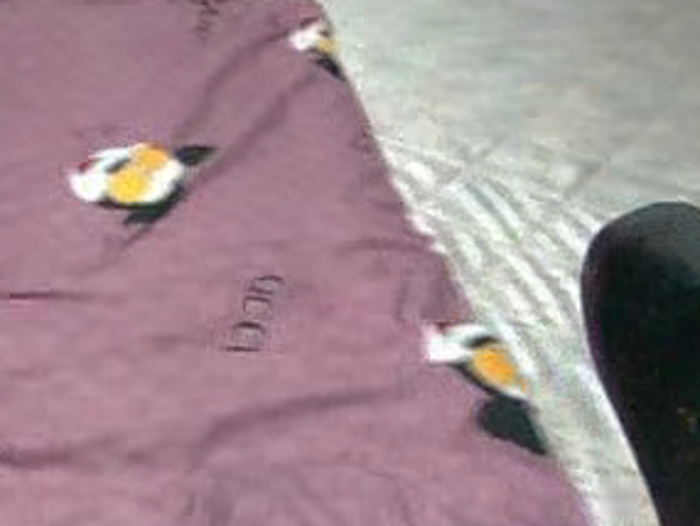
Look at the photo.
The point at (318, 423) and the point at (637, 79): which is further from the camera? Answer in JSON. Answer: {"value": "point at (637, 79)"}
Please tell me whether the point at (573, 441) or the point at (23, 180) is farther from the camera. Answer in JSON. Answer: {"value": "point at (23, 180)"}
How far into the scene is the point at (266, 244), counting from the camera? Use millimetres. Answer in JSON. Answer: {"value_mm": 751}
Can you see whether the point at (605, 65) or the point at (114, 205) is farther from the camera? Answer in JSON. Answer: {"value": "point at (605, 65)"}
